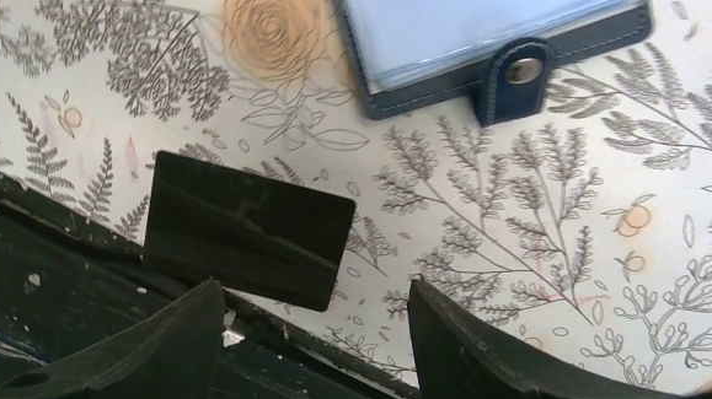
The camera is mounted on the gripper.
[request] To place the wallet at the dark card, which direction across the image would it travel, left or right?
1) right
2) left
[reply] 2
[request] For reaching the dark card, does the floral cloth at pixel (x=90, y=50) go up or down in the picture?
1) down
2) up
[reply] 1
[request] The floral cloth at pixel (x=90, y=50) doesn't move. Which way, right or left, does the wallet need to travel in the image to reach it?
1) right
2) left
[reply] 2
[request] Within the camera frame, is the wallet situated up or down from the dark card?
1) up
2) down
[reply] 1
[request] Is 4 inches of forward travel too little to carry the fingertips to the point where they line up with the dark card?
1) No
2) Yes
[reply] 1
